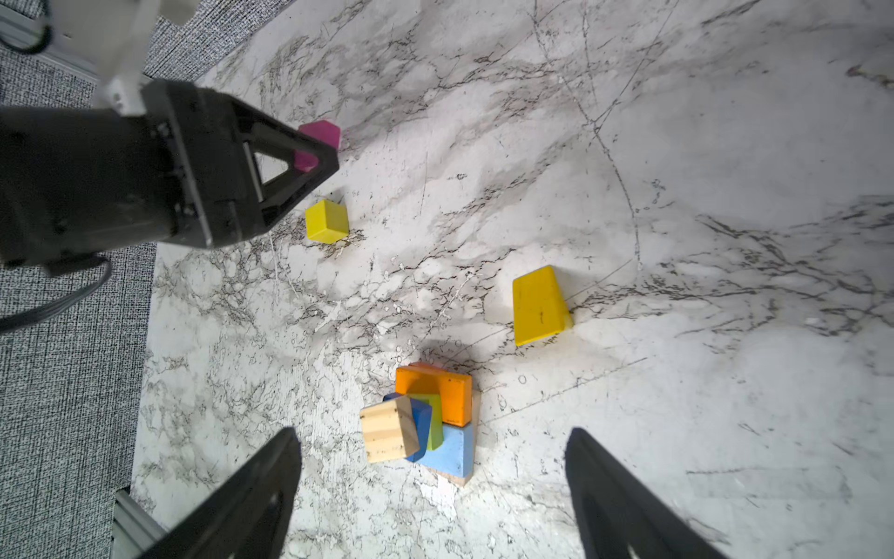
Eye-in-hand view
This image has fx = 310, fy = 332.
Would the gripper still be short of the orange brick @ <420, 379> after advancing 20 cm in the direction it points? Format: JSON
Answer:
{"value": false}
